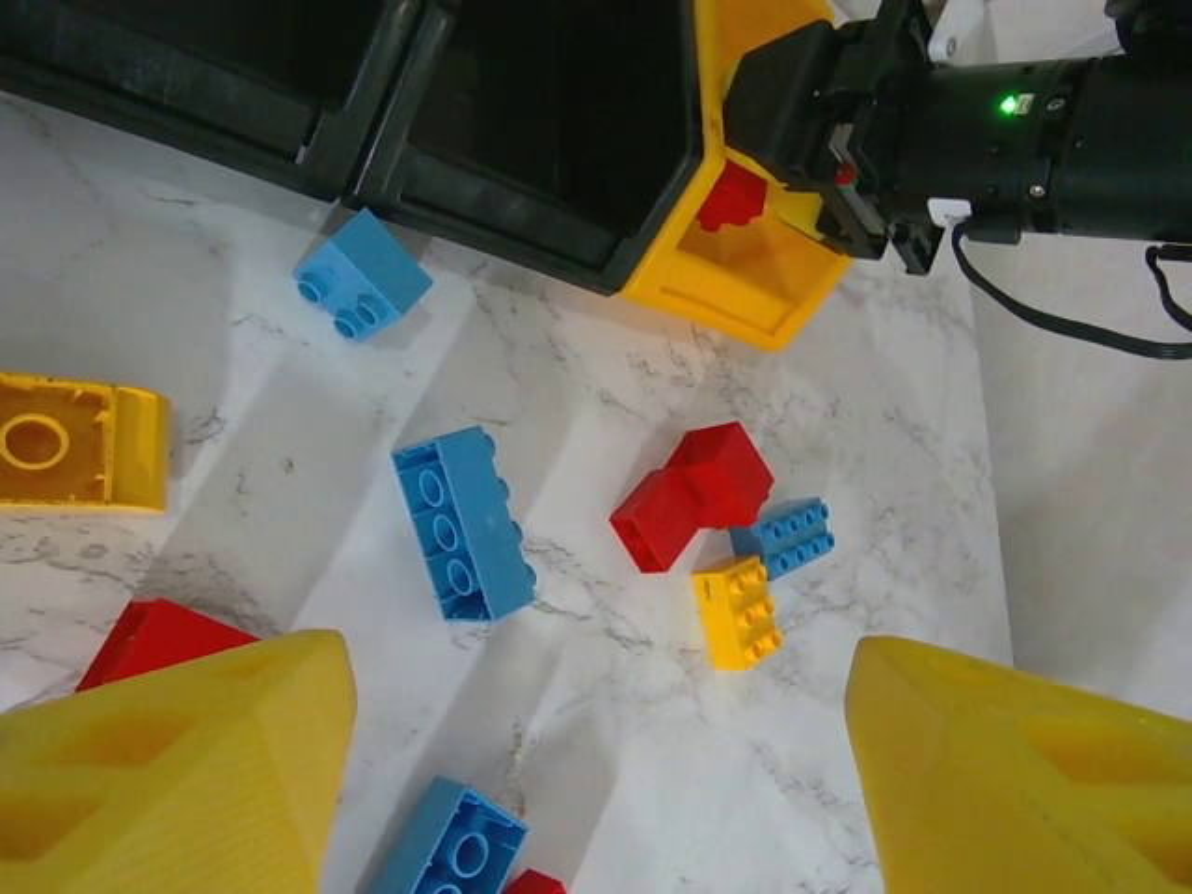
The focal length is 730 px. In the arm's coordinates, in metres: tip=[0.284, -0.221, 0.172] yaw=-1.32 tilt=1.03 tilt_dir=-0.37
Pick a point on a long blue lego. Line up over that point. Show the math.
Long blue lego: at (457, 498)
Going straight down, the gripper lands at: (213, 644)
Error right in the picture ~ 0.057 m
Error up in the picture ~ 0.046 m
Picture right, in the arm's axes = (cos(yaw), sin(yaw)) = (cos(-1.32), sin(-1.32)) = (0.248, -0.969)
Picture up, in the arm's axes = (-sin(yaw), cos(yaw)) = (0.969, 0.248)
Move = error right * picture right + error up * picture up = 0.057 * (0.248, -0.969) + 0.046 * (0.969, 0.248) = (0.059, -0.044) m
Target = tip + move = (0.284, -0.221) + (0.059, -0.044) = (0.343, -0.265) m
Length of the move = sqrt(0.059**2 + (-0.044)**2) = 0.074 m
Lined up to begin with (within 0.02 m)? 0.074 >= 0.02, so no
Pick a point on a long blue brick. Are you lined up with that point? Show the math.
Long blue brick: at (460, 842)
Going straight down, the gripper lands at: (213, 644)
Error right in the picture ~ 0.078 m
Error up in the picture ~ -0.062 m
Picture right, in the arm's axes = (cos(yaw), sin(yaw)) = (cos(-1.32), sin(-1.32)) = (0.248, -0.969)
Picture up, in the arm's axes = (-sin(yaw), cos(yaw)) = (0.969, 0.248)
Move = error right * picture right + error up * picture up = 0.078 * (0.248, -0.969) + (-0.062) * (0.969, 0.248) = (-0.041, -0.091) m
Target = tip + move = (0.284, -0.221) + (-0.041, -0.091) = (0.243, -0.312) m
Length of the move = sqrt((-0.041)**2 + (-0.091)**2) = 0.100 m
Lined up (within 0.02 m)? 0.100 >= 0.02, so no
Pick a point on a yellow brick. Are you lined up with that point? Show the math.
Yellow brick: at (734, 600)
Going straight down, the gripper lands at: (213, 644)
Error right in the picture ~ 0.220 m
Error up in the picture ~ 0.020 m
Picture right, in the arm's axes = (cos(yaw), sin(yaw)) = (cos(-1.32), sin(-1.32)) = (0.248, -0.969)
Picture up, in the arm's axes = (-sin(yaw), cos(yaw)) = (0.969, 0.248)
Move = error right * picture right + error up * picture up = 0.220 * (0.248, -0.969) + 0.020 * (0.969, 0.248) = (0.074, -0.208) m
Target = tip + move = (0.284, -0.221) + (0.074, -0.208) = (0.358, -0.429) m
Length of the move = sqrt(0.074**2 + (-0.208)**2) = 0.221 m
Lined up (within 0.02 m)? 0.221 >= 0.02, so no
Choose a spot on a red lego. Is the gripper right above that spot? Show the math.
Red lego: at (731, 479)
Going straight down, the gripper lands at: (213, 644)
Error right in the picture ~ 0.200 m
Error up in the picture ~ 0.073 m
Picture right, in the arm's axes = (cos(yaw), sin(yaw)) = (cos(-1.32), sin(-1.32)) = (0.248, -0.969)
Picture up, in the arm's axes = (-sin(yaw), cos(yaw)) = (0.969, 0.248)
Move = error right * picture right + error up * picture up = 0.200 * (0.248, -0.969) + 0.073 * (0.969, 0.248) = (0.120, -0.176) m
Target = tip + move = (0.284, -0.221) + (0.120, -0.176) = (0.404, -0.397) m
Length of the move = sqrt(0.120**2 + (-0.176)**2) = 0.213 m
Lined up (within 0.02 m)? 0.213 >= 0.02, so no
